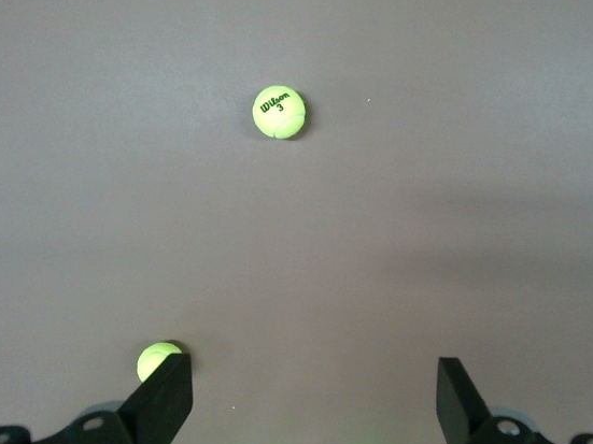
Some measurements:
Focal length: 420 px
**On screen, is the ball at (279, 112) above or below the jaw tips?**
above

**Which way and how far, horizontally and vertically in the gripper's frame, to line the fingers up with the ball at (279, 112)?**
69 millimetres to the left / 170 millimetres up

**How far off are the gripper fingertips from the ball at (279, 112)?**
approximately 425 millimetres

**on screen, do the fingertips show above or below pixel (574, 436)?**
above

